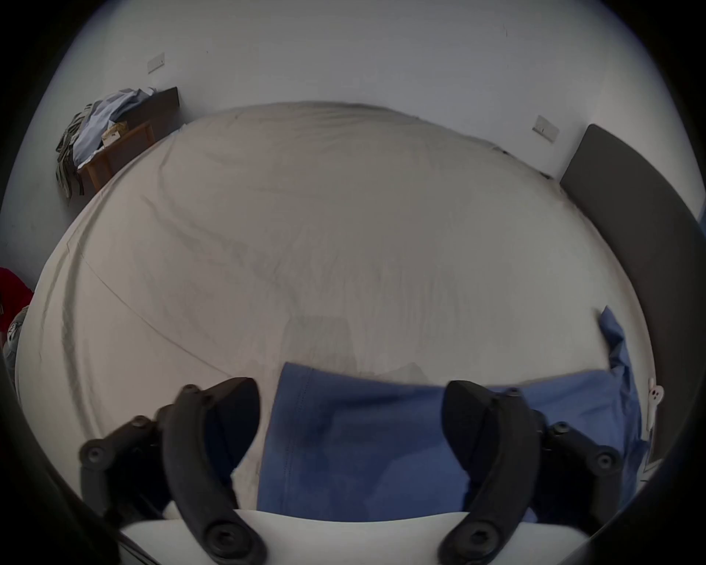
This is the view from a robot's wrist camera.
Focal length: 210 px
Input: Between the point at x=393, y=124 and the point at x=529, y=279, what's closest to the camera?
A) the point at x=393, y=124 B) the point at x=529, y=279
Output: B) the point at x=529, y=279
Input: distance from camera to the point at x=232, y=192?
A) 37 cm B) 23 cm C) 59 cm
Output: B) 23 cm
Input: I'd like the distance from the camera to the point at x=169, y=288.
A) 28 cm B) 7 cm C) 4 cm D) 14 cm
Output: D) 14 cm
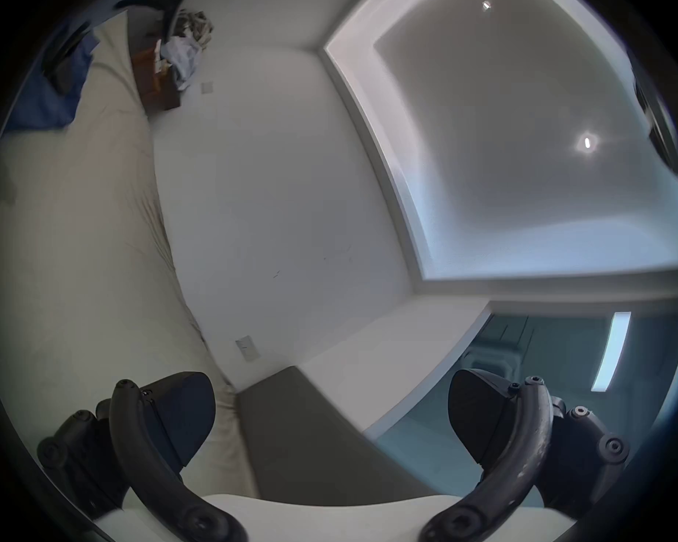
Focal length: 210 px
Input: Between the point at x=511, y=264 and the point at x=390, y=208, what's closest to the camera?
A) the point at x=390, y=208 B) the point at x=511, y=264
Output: B) the point at x=511, y=264
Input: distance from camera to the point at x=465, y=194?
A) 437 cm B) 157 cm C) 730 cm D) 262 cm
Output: B) 157 cm
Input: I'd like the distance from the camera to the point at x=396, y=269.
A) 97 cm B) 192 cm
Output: B) 192 cm
